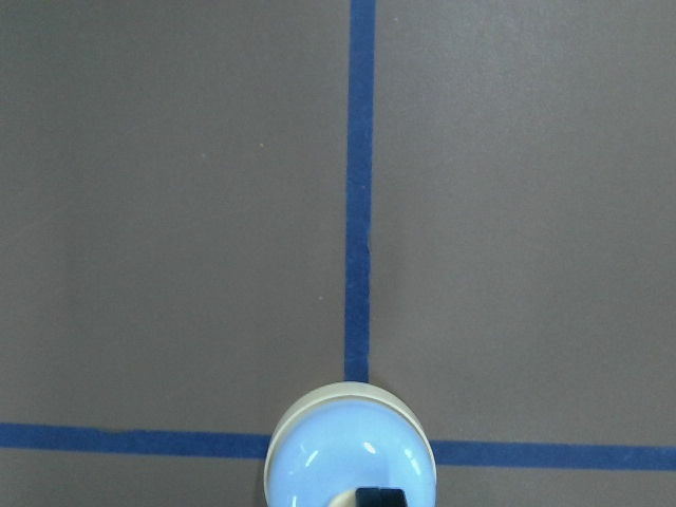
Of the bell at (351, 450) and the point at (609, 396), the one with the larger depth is the point at (609, 396).
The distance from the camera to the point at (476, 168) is 19.3 centimetres.
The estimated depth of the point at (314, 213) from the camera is 19.3 centimetres.
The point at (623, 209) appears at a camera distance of 19.3 centimetres.
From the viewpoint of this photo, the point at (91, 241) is 19.3 centimetres away.
